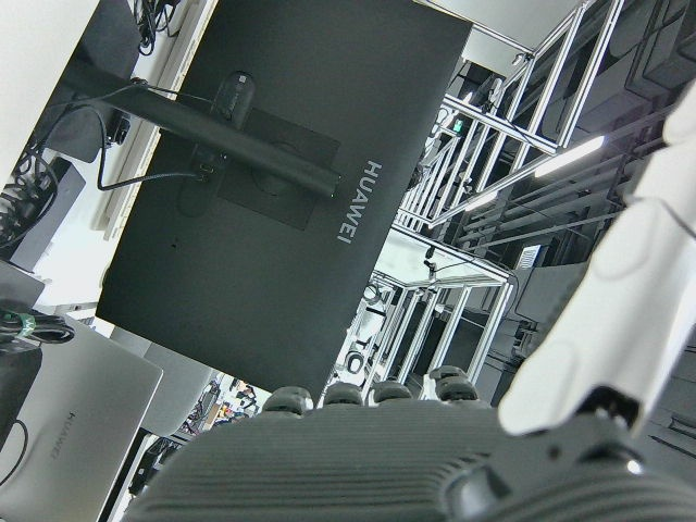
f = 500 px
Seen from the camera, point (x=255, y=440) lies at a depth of 92mm.
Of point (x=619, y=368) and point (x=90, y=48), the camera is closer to point (x=619, y=368).
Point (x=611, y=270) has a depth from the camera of 86mm.
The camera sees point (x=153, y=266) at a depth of 645mm.
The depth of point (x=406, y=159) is 632mm.
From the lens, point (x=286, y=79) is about 637mm away.
